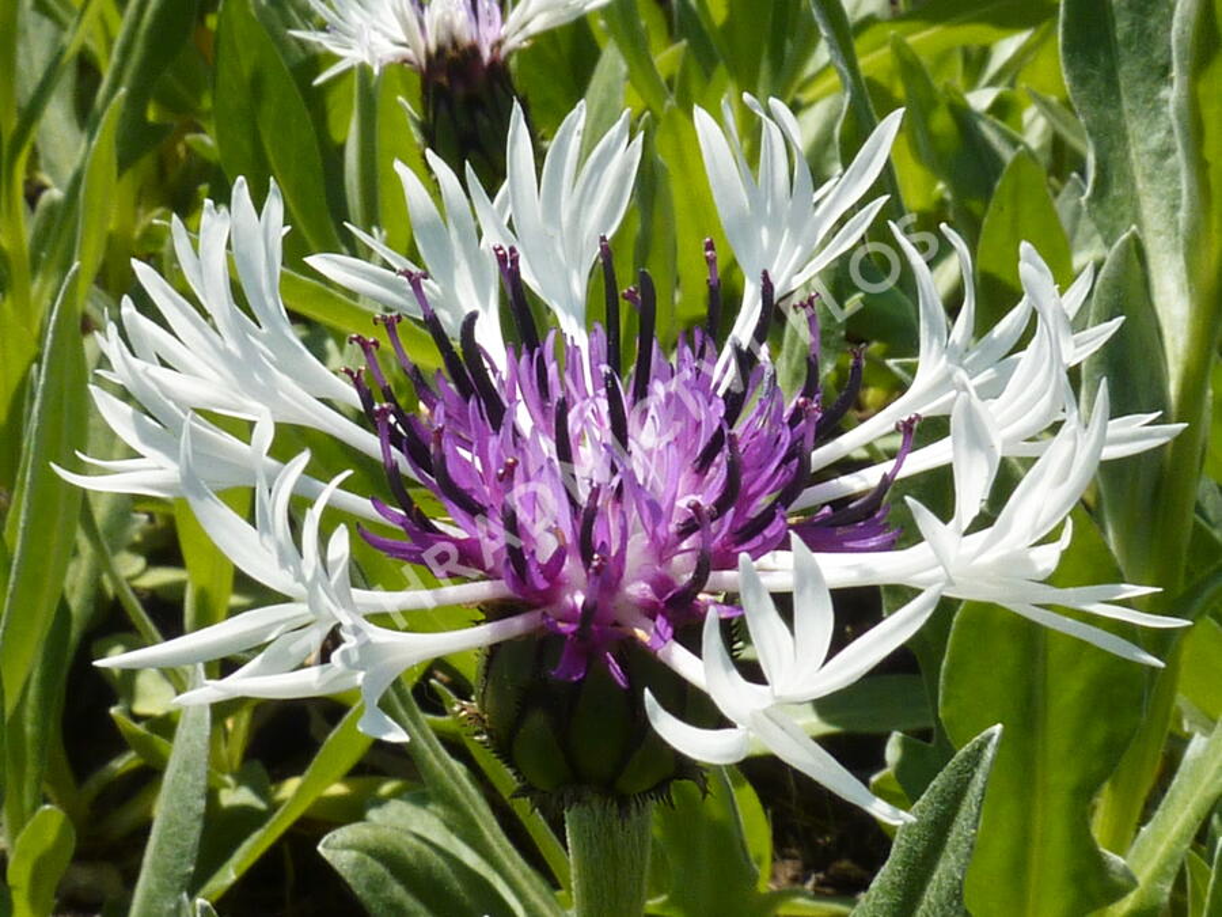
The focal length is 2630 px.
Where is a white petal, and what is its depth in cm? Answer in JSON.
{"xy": [697, 736], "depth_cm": 13.0}
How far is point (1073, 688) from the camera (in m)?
0.162
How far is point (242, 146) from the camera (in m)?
0.217
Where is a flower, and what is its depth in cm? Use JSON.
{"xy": [603, 459], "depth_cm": 15.4}
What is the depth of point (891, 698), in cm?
20.3
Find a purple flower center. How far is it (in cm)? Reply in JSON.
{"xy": [606, 465], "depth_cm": 15.3}
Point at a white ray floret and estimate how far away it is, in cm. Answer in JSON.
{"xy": [998, 544], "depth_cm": 13.6}
